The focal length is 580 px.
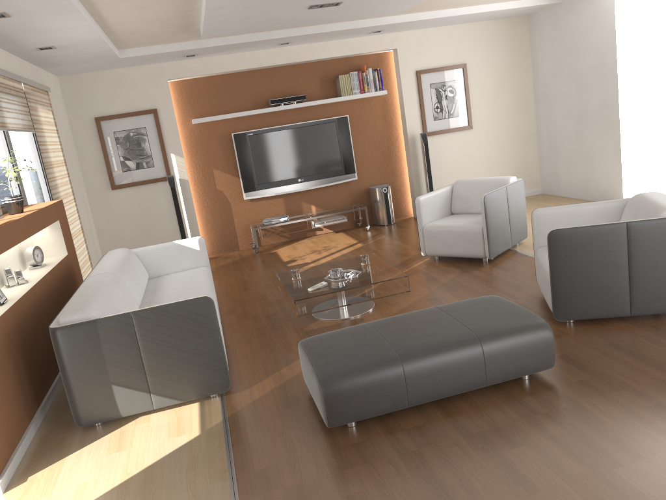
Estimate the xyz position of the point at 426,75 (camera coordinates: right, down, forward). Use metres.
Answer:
(1.27, -2.37, 7.82)

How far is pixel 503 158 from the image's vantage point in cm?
832

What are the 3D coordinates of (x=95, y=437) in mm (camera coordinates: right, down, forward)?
(-1349, 1061, 3272)

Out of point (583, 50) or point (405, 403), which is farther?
point (583, 50)

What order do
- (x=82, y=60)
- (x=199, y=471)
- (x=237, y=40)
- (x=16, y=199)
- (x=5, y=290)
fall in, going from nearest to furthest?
(x=199, y=471)
(x=5, y=290)
(x=16, y=199)
(x=82, y=60)
(x=237, y=40)

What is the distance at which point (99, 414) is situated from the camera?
3307 millimetres

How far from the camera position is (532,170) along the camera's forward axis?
27.8 feet

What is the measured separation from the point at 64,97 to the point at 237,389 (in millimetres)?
4936

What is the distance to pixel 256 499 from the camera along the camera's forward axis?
2.49m

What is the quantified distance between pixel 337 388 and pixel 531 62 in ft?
22.6

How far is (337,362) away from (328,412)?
25 cm

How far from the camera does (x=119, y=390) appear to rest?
3.31m

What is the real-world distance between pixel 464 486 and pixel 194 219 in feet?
18.9

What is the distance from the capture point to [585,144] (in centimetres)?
739

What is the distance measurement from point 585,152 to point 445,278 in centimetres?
351

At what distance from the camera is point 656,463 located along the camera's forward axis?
232 centimetres

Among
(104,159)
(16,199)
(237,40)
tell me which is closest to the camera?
(16,199)

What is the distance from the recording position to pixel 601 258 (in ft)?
11.7

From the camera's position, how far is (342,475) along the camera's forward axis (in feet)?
8.41

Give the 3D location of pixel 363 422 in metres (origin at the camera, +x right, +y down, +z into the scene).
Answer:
(0.16, 0.89, 2.98)

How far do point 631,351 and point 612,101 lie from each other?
449 centimetres

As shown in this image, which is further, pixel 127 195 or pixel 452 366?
pixel 127 195

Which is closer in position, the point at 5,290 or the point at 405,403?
the point at 405,403
